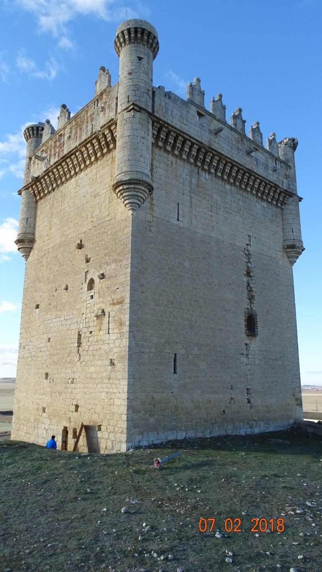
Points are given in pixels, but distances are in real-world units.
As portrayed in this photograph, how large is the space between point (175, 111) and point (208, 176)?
243 cm

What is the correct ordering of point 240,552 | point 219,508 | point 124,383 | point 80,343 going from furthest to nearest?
point 80,343 → point 124,383 → point 219,508 → point 240,552

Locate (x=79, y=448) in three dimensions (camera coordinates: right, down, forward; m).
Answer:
(-2.29, 4.57, 11.77)

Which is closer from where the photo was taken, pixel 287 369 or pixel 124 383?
pixel 124 383

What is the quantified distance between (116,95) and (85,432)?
10.3 m

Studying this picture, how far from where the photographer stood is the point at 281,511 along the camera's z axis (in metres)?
6.74

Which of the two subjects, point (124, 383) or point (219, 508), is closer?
point (219, 508)

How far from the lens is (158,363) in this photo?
37.2ft

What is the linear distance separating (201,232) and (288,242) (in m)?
5.40

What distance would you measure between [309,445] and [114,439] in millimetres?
6478

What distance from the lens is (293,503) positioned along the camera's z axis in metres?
7.10

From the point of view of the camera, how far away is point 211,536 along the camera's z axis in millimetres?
5777

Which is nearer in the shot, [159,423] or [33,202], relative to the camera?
[159,423]

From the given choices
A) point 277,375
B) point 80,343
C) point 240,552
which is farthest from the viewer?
point 277,375

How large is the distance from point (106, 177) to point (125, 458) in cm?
821

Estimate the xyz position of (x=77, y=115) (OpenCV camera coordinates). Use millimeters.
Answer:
(-3032, -6222, 15195)

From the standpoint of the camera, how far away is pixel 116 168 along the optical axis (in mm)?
11922

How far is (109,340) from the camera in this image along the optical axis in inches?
452

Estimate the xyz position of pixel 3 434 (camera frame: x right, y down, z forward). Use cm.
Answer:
(-805, 763, 2138)

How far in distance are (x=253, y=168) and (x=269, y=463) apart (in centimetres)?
1108

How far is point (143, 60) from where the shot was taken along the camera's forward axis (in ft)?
41.4

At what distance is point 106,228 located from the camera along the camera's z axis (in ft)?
41.5

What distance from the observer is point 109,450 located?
10664mm
